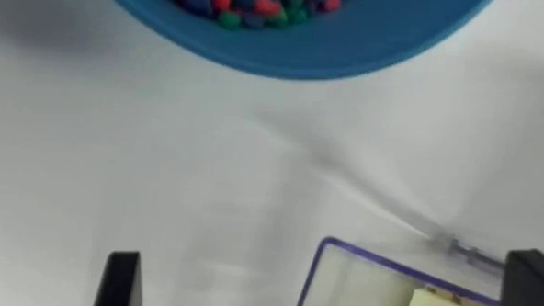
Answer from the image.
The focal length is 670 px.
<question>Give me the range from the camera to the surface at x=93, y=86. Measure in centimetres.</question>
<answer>21.9</answer>
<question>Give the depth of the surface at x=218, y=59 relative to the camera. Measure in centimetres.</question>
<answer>16.6</answer>
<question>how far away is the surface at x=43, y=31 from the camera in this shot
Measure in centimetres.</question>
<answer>20.8</answer>
